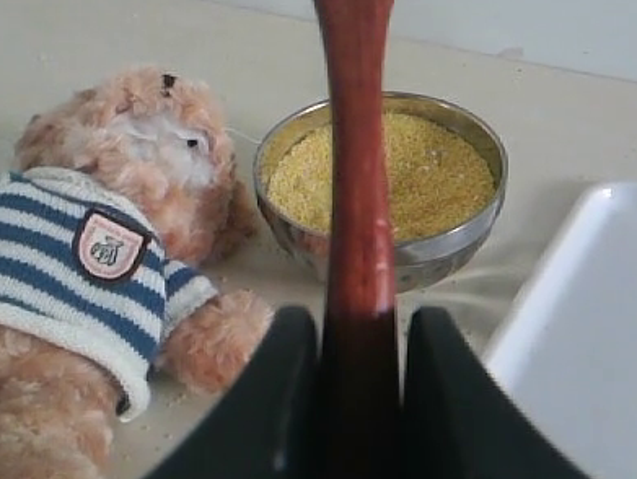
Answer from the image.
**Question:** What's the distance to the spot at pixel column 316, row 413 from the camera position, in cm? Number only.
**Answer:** 10.6

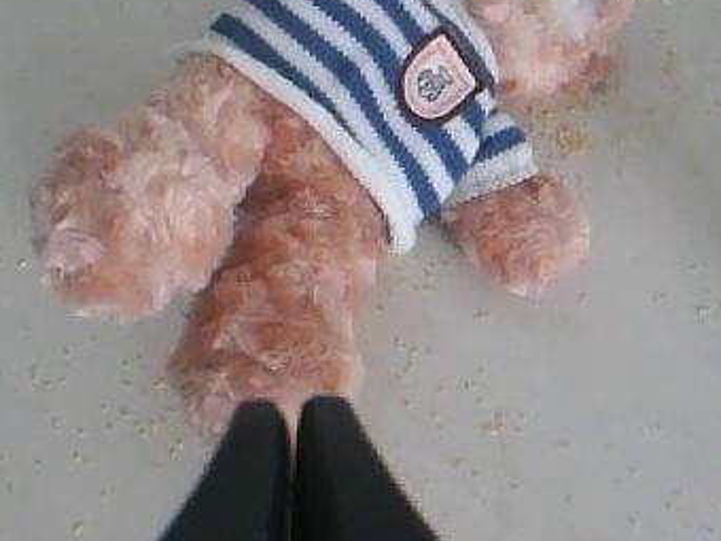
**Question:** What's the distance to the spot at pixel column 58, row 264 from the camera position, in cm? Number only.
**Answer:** 32.5

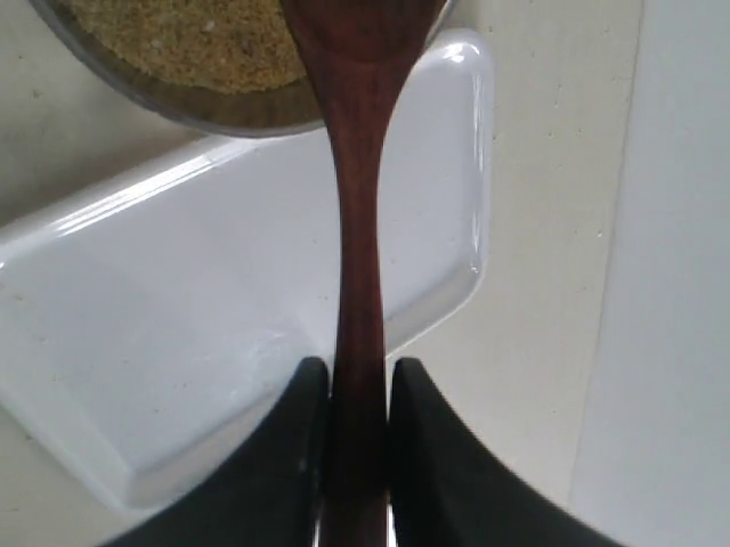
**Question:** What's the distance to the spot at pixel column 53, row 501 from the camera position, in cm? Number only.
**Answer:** 27.1

